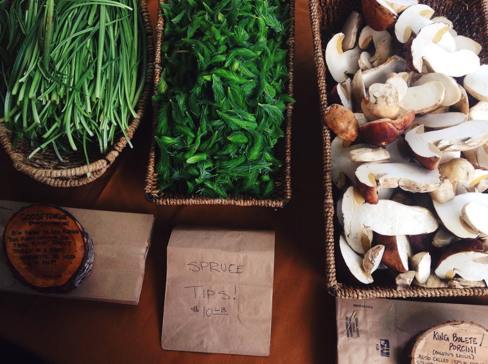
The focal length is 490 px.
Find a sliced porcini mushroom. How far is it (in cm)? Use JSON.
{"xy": [381, 220], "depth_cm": 60.7}
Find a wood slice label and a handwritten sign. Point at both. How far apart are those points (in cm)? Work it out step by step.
Wood slice label: pixel (44, 245), depth ≈ 65.0 cm
Handwritten sign: pixel (219, 291), depth ≈ 67.8 cm
Offset across the image ≈ 23.9 cm
Depth offset = 67.8 - 65.0 = 2.8 cm
Straight-line distance = √(offset across the image² + depth offset²) = √(23.9² + 2.8²) = 24.1 cm
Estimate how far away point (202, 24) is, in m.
0.651
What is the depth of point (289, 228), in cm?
73.0
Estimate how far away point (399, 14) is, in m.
0.661
